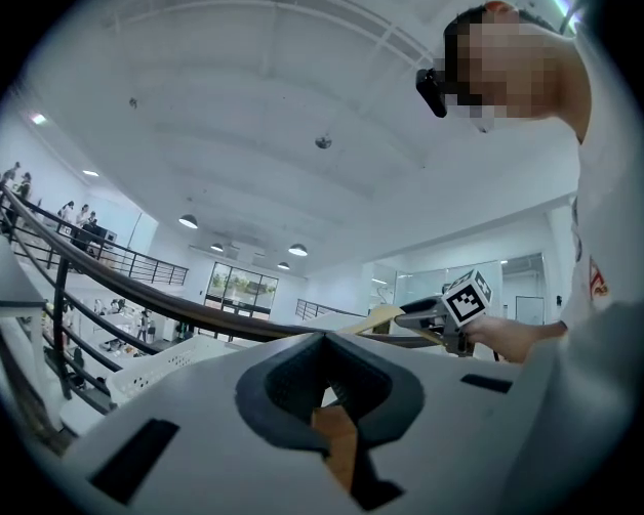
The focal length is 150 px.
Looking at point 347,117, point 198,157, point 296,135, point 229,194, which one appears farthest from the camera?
point 229,194

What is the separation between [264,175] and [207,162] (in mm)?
1479

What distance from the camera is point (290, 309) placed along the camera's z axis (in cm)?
646.2

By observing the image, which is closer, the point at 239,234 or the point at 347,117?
the point at 347,117

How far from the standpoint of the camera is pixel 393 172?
263.4cm

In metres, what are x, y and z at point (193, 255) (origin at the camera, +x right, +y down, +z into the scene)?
(-5.589, -0.097, 5.612)

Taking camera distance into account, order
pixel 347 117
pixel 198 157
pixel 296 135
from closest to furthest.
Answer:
pixel 347 117 < pixel 296 135 < pixel 198 157

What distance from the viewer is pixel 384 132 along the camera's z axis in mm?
1920

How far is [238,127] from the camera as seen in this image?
2.126 metres

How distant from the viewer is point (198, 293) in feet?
18.425

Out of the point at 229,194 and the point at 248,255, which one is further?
the point at 248,255

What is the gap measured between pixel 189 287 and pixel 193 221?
13.210 ft

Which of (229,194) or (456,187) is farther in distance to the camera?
(229,194)

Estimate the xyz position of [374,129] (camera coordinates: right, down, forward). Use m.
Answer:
(0.810, -1.974, 1.918)

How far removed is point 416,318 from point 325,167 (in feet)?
10.682

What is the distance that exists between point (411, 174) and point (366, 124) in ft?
3.950

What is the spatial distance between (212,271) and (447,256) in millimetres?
8265

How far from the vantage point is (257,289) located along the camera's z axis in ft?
20.733

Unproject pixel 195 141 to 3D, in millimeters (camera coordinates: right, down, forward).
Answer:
(-2709, -2495, 2295)

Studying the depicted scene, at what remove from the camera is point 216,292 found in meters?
5.892

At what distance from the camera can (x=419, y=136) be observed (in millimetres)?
1789

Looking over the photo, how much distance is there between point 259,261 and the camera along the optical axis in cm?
635.5

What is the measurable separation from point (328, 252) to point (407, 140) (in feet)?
12.259
